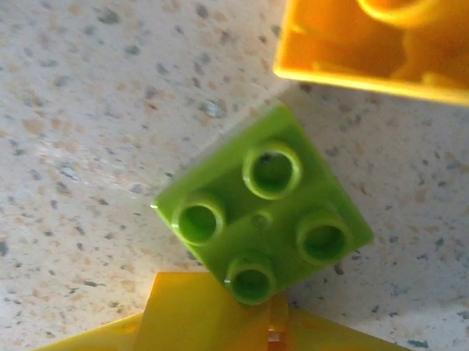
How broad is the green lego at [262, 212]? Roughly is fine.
3 cm
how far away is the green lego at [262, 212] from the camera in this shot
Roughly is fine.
6 cm
